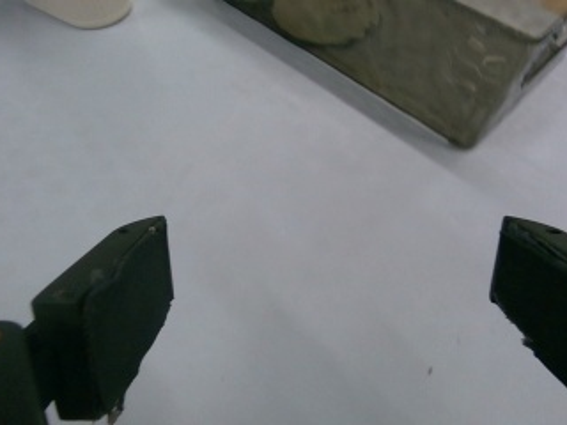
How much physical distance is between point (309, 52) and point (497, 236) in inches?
7.15

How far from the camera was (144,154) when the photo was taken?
23.4 centimetres

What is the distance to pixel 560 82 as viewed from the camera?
0.271m

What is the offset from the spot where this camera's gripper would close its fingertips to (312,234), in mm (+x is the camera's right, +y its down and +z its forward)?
(3, 5, 92)

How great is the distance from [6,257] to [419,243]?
21.2cm

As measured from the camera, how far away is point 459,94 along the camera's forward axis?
0.211 meters

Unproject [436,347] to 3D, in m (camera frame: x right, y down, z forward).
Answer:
(0.070, 0.062, 0.173)

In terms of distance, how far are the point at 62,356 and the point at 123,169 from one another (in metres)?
0.183

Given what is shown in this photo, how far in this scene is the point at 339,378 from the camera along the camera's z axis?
0.546 feet

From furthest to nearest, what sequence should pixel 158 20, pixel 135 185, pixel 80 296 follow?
pixel 158 20 > pixel 135 185 > pixel 80 296

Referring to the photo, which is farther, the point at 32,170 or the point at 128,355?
the point at 32,170

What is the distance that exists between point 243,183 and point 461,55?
135mm

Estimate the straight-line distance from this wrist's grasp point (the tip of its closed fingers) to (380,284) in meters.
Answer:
0.090

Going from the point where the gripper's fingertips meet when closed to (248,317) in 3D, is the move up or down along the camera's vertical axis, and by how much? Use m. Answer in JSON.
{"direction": "down", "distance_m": 0.043}

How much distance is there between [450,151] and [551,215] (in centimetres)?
6.6

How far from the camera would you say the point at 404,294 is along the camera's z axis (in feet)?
0.611

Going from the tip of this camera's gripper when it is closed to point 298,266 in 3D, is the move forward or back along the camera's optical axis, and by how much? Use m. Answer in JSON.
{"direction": "forward", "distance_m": 0.083}

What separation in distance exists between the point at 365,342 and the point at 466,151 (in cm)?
13.8

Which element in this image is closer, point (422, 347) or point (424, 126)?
point (422, 347)

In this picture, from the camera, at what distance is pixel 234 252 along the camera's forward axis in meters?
0.199

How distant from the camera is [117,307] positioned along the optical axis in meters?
0.069

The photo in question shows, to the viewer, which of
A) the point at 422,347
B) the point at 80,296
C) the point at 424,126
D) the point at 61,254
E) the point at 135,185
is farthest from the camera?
the point at 424,126

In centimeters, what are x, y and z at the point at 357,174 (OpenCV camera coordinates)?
(4.3, -2.2, 22.5)

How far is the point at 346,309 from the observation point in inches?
7.18

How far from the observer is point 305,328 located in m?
0.178

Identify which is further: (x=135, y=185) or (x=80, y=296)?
(x=135, y=185)

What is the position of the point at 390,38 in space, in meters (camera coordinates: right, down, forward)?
(0.063, -0.103, 0.223)
